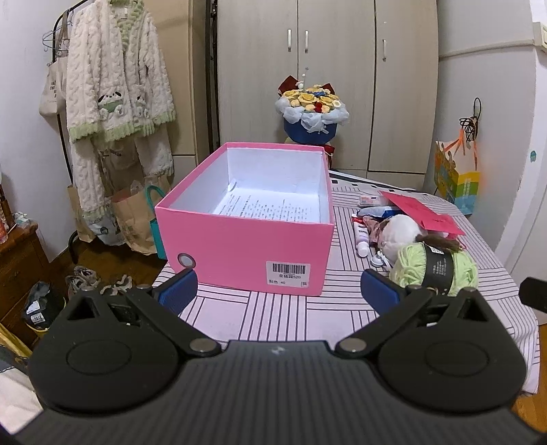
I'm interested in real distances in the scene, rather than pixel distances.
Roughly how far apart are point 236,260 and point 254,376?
24.7cm

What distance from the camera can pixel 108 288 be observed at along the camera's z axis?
1.06 meters

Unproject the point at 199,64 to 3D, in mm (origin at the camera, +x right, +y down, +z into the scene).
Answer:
(-401, -763, 1133)

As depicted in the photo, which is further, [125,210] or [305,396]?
[125,210]

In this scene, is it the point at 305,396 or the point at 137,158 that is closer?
the point at 305,396

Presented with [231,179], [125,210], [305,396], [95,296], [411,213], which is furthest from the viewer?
[125,210]

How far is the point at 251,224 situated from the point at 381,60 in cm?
109.2

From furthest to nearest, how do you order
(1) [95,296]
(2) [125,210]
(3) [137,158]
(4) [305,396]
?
1. (3) [137,158]
2. (2) [125,210]
3. (1) [95,296]
4. (4) [305,396]

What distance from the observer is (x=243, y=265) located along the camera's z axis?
0.966ft

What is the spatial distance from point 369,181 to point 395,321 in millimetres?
667

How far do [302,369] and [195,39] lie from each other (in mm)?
1405

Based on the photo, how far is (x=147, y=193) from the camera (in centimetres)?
106.9

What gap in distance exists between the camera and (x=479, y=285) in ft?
0.98

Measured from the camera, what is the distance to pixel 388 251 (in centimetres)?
33.8

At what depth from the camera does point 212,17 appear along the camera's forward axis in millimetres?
942

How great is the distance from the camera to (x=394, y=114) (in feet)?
3.46

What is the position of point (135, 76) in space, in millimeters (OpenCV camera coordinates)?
(-614, -588, 879)

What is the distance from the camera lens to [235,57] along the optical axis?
964 millimetres

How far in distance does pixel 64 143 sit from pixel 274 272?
59.75 inches

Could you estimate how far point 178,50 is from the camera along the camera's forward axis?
3.363ft

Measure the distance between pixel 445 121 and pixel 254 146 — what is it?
1.03 metres

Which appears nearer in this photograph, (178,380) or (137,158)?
(178,380)

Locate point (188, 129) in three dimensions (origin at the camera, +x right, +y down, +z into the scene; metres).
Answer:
(-0.457, -0.425, 1.230)
